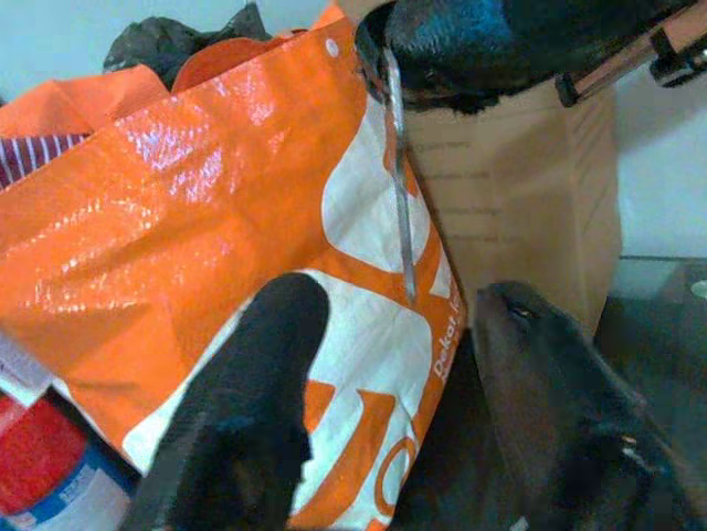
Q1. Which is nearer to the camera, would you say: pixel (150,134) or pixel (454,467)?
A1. pixel (150,134)

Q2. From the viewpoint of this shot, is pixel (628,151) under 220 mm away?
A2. no

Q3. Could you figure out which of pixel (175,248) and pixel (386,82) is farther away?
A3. pixel (175,248)

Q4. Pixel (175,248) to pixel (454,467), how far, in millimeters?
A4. around 289 mm

